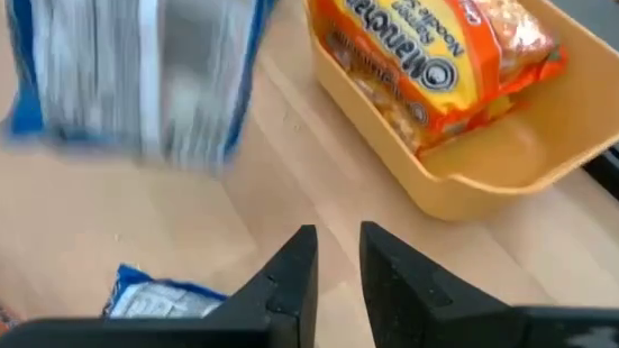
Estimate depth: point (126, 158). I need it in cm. 27 cm
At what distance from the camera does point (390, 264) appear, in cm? 8 cm
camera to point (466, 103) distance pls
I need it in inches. 9 in
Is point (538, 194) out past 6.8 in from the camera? yes
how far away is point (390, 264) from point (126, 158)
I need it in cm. 25 cm
